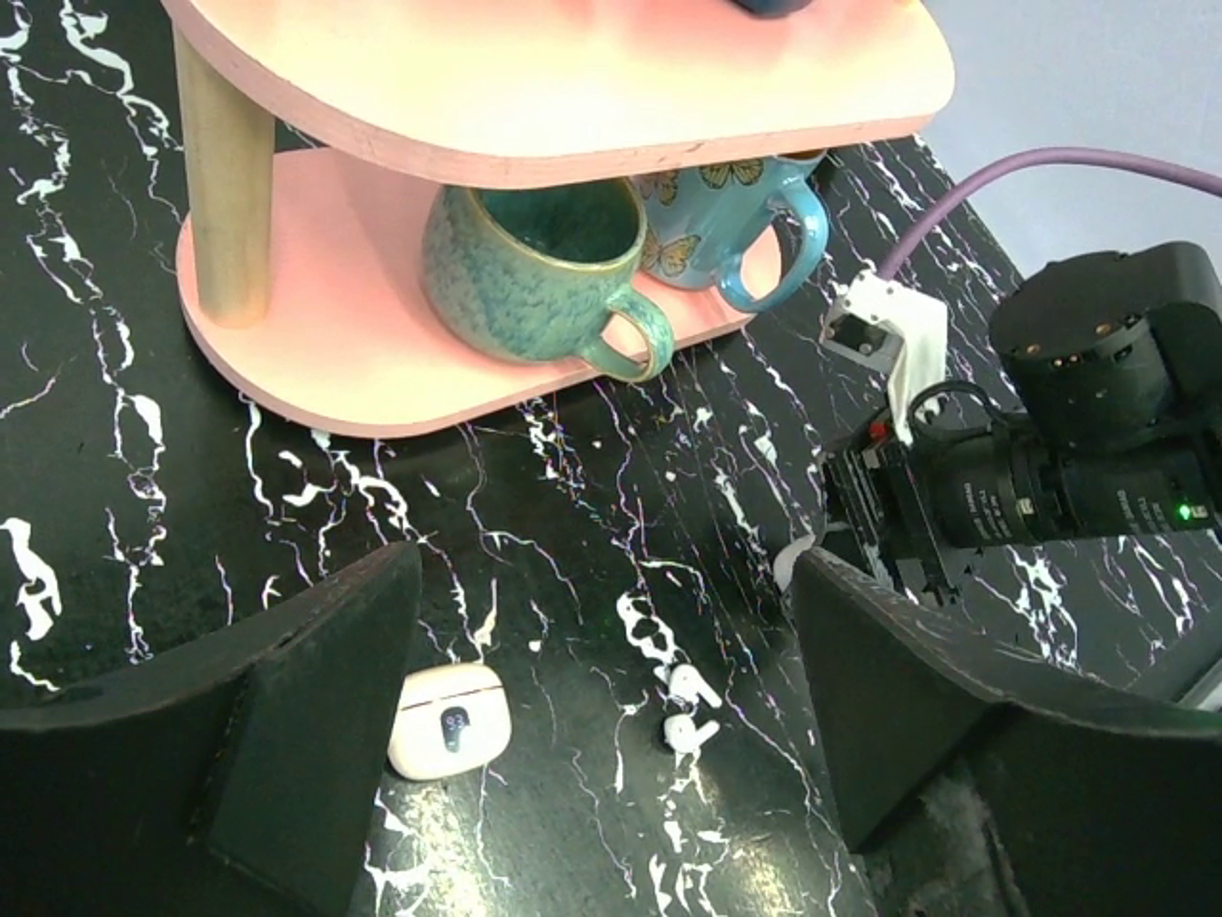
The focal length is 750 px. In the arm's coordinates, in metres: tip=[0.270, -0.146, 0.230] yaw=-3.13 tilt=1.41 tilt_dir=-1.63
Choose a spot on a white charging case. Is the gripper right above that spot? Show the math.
White charging case: pixel (451, 721)
Spot straight below the gripper: (421, 735)
Error right in the image: about 0.011 m
Error up in the image: about 0.007 m
Image right, in the arm's axes = (cos(yaw), sin(yaw)) = (cos(-3.13), sin(-3.13)) = (-1.000, -0.012)
Image up, in the arm's axes = (-sin(yaw), cos(yaw)) = (0.012, -1.000)
Move = error right * image right + error up * image up = 0.011 * (-1.000, -0.012) + 0.007 * (0.012, -1.000) = (-0.011, -0.007) m
Goal = tip + move = (0.270, -0.146) + (-0.011, -0.007) = (0.259, -0.153) m
Length of the move = sqrt((-0.011)^2 + (-0.007)^2) = 0.013 m
Lined up (within 0.02 m)? 0.013 < 0.02, so yes
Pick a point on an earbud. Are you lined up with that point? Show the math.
Earbud: pixel (684, 736)
Spot straight below the gripper: (421, 735)
Error right in the image: about 0.132 m
Error up in the image: about 0.013 m
Image right, in the arm's axes = (cos(yaw), sin(yaw)) = (cos(-3.13), sin(-3.13)) = (-1.000, -0.012)
Image up, in the arm's axes = (-sin(yaw), cos(yaw)) = (0.012, -1.000)
Move = error right * image right + error up * image up = 0.132 * (-1.000, -0.012) + 0.013 * (0.012, -1.000) = (-0.132, -0.015) m
Goal = tip + move = (0.270, -0.146) + (-0.132, -0.015) = (0.138, -0.161) m
Length of the move = sqrt((-0.132)^2 + (-0.015)^2) = 0.133 m
Lined up (within 0.02 m)? 0.133 >= 0.02, so no
